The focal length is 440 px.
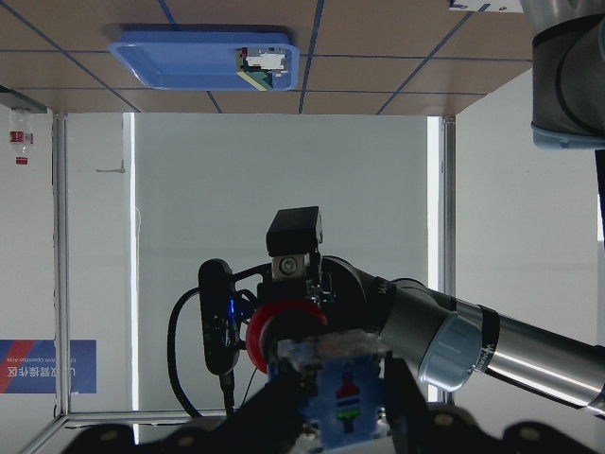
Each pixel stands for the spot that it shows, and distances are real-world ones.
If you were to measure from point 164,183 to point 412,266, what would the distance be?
4.856 ft

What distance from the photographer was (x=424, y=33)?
0.776 meters

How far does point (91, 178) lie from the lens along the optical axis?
94.88 inches

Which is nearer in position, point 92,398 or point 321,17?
point 321,17

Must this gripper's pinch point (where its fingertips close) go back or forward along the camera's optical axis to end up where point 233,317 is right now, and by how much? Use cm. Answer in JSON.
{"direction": "forward", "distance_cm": 18.1}

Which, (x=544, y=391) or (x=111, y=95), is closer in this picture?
(x=544, y=391)

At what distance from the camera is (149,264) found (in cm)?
247.0

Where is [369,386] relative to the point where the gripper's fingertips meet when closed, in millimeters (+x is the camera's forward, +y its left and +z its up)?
(-28, -8, 10)

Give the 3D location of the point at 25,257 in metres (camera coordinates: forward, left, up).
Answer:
(2.372, 1.512, -0.166)

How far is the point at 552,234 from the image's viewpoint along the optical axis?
251.1 cm

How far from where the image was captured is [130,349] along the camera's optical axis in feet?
8.024

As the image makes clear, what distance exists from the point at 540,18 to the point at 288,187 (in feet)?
6.478

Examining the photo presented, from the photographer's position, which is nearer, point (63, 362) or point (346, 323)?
point (346, 323)

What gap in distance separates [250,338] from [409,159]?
2.400m

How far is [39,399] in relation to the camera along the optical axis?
2.397 metres

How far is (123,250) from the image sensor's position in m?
2.432

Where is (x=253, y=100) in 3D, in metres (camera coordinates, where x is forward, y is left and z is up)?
(1.197, 0.138, 0.344)

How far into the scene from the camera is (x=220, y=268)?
1.145 ft

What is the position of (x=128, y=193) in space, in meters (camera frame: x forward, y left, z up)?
(2.423, 0.972, 0.185)

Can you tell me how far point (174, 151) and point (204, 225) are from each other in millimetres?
444

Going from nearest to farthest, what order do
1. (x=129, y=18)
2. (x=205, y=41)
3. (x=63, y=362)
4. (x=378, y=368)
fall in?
(x=378, y=368) → (x=129, y=18) → (x=205, y=41) → (x=63, y=362)

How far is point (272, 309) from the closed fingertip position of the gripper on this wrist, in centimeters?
6.1

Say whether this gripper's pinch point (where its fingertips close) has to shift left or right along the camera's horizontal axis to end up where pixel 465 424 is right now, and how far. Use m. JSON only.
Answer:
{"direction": "right", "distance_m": 0.028}

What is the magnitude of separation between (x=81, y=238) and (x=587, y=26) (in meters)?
2.485

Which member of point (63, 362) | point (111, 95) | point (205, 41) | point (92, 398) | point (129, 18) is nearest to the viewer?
point (129, 18)

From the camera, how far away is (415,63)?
0.927 metres

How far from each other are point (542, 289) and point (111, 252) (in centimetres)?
244.5
